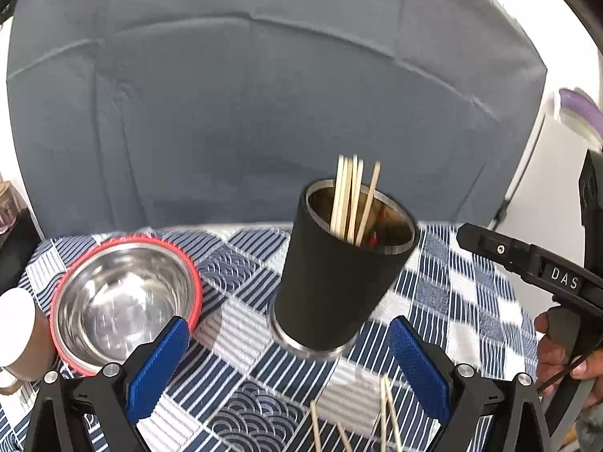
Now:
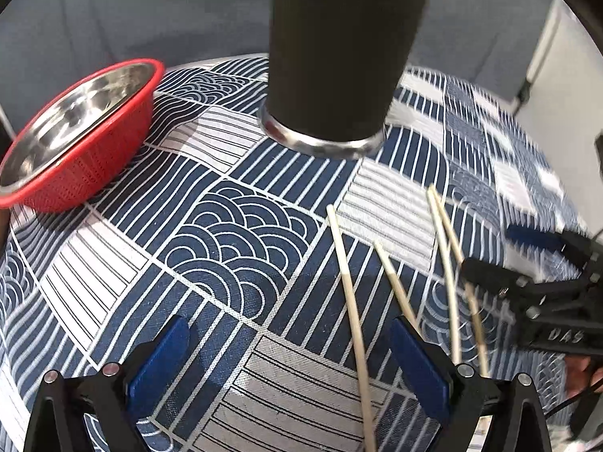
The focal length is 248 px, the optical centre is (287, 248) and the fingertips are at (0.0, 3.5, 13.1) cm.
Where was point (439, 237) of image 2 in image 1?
[382, 413]
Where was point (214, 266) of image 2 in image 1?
[243, 436]
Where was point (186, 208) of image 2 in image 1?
[222, 397]
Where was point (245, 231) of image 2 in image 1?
[261, 418]
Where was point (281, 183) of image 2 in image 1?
[283, 383]
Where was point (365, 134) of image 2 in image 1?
[342, 342]
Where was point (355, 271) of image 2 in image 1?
[323, 439]
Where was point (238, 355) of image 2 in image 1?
out of view
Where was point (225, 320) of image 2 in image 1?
out of view
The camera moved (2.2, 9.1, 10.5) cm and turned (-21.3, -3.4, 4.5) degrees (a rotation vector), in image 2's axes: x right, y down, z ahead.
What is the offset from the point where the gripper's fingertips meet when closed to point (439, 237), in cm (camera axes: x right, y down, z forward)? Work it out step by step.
Match in image 1: (382, 413)
Lens distortion: too large to triangulate
Depth by eye ≈ 15.1 cm
Right of the camera ≈ 10.7 cm
Down from the camera ≈ -0.8 cm
Offset = (right, down, depth) - fingertips = (10.7, -0.8, 15.1) - (0.0, 3.5, 13.1) = (10.7, -4.3, 2.0) cm
Between the fingers? no
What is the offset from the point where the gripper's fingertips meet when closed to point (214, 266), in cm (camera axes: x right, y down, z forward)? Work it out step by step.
Match in image 1: (243, 436)
Lens distortion: too large to triangulate
Depth by eye ≈ 13.1 cm
Right of the camera = (x - centre x) × depth / focal length = (214 - 287) × 13.1 / 248 = -3.9 cm
Down from the camera = (y - centre y) × depth / focal length = (266 - 248) × 13.1 / 248 = 1.0 cm
Offset = (right, down, depth) - fingertips = (-3.9, 1.0, 13.1) - (0.0, 3.5, 13.1) = (-3.9, -2.5, 0.0) cm
Between the fingers? no
